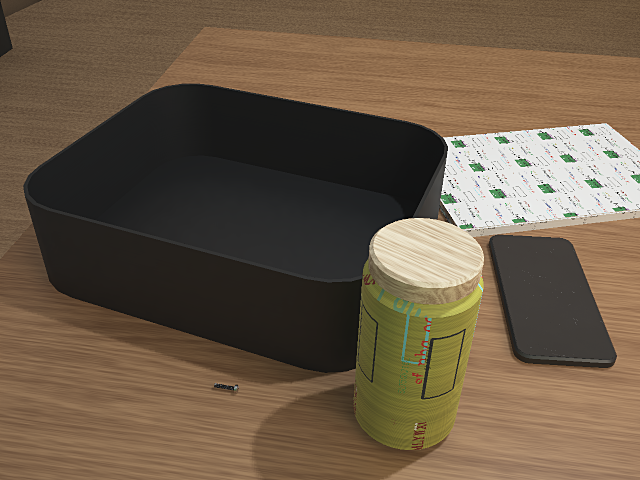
nearer the camera? the jar near (415, 330) or the book near (540, 179)
The jar
Which of the phone near (549, 303) and the point at (257, 115) is at the greater distance from the camera?
The point at (257, 115)
please estimate depth for the point at (318, 325)
Roughly is fine.
45 centimeters
